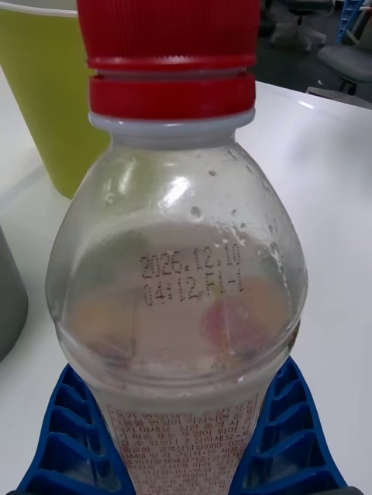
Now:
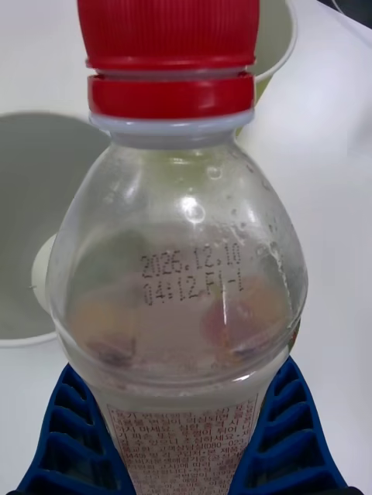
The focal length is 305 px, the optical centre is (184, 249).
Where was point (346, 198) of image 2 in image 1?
[300, 206]
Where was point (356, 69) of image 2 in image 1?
[279, 110]
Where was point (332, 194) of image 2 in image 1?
[284, 204]
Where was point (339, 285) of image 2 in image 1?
[322, 300]
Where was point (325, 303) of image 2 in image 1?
[308, 325]
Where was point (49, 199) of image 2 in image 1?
out of view
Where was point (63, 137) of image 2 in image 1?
out of view
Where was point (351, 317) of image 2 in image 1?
[351, 340]
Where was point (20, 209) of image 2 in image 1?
out of view
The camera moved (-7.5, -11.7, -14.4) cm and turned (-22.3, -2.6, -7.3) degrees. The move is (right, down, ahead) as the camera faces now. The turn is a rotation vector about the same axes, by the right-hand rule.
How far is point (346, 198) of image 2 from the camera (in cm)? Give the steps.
Match in image 1: (300, 206)
Lens distortion: small
Corrected for the turn = (300, 206) rotated by (22.3, 2.6, 7.3) degrees = (347, 88)
Parallax in y = 88 - 198 = -110 px
Pixels from centre = 88 - 249 = -161 px
Depth = (focal length * move down - pixels from centre * move ahead) / parallax = (305 * (-11.7) - (-161) * (-14.4)) / (-110) = (-3568.5 - 2318.4) / (-110) = -5886.9 / (-110) = 53.5 cm
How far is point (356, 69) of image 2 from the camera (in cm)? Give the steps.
Match in image 1: (279, 110)
Lens distortion: small
Corrected for the turn = (279, 110) rotated by (22.3, 2.6, 7.3) degrees = (360, -59)
Parallax in y = -59 - 69 = -128 px
Pixels from centre = -59 - 249 = -308 px
Depth = (focal length * move down - pixels from centre * move ahead) / parallax = (305 * (-11.7) - (-308) * (-14.4)) / (-128) = (-3568.5 - 4435.2) / (-128) = -8003.7 / (-128) = 62.5 cm
